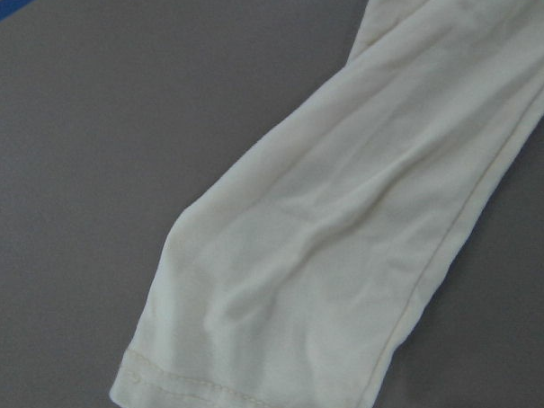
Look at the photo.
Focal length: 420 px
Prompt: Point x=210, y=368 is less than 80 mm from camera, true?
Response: Nope.

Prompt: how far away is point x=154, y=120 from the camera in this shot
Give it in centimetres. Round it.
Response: About 19 cm.

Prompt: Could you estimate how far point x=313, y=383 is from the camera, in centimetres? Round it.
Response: About 16 cm.

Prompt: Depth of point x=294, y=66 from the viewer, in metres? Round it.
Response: About 0.19 m.

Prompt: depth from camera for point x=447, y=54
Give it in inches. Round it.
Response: About 7 in.

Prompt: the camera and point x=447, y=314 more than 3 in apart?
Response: Yep.

